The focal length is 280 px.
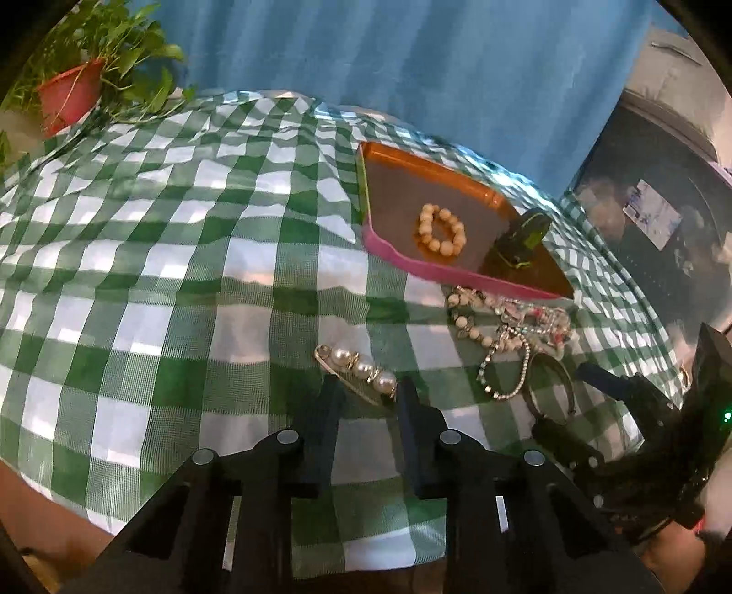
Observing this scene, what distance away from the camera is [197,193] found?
7.53 inches

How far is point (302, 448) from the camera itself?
0.235ft

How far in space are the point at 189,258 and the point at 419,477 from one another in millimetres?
171

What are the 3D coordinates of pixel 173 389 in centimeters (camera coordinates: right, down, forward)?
(-8.9, 3.7, 10.3)

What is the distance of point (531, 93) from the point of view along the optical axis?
15.54 inches

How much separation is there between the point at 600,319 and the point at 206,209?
1.511ft

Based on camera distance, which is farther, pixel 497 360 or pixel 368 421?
pixel 497 360

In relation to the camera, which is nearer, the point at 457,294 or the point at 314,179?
the point at 457,294

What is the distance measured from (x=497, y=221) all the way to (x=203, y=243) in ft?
1.19

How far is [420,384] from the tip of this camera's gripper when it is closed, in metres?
0.04

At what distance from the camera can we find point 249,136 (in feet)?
0.85

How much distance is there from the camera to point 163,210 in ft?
0.55

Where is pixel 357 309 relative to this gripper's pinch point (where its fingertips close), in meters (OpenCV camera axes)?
(-0.005, -0.035, 0.036)

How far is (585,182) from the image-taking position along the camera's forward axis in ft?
1.88

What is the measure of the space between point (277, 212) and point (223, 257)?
0.195 feet

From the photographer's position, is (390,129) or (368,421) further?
(390,129)

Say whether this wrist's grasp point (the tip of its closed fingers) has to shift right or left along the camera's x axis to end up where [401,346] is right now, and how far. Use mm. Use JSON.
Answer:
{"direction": "right", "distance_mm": 20}

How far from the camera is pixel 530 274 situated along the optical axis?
281 millimetres

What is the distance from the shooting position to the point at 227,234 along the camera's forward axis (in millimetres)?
168

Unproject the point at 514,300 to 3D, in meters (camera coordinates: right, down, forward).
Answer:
(0.129, -0.008, 0.225)

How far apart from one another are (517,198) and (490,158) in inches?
5.54

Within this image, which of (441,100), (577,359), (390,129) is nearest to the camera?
(577,359)

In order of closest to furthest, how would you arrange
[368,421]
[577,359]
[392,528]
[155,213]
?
[392,528]
[368,421]
[155,213]
[577,359]

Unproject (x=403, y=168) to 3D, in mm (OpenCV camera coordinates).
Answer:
(51, -199, 361)

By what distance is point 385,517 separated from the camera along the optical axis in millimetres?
98

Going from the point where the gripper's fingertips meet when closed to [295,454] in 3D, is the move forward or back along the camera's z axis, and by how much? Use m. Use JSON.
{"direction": "back", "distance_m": 0.061}

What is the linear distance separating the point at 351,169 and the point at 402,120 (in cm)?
33.6
